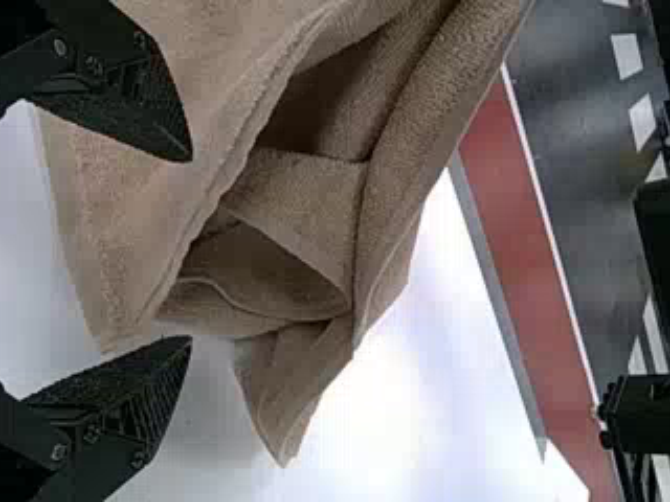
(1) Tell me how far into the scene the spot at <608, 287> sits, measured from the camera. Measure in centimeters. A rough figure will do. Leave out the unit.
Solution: 377
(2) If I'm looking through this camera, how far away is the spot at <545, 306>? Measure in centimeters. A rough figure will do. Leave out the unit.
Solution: 275
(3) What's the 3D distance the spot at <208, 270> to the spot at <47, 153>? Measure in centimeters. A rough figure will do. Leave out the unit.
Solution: 11
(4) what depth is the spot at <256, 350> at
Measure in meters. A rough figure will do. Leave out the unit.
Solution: 0.32
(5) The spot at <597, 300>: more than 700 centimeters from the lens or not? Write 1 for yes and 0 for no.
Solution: 0
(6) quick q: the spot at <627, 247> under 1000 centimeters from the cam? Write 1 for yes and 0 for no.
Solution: 1
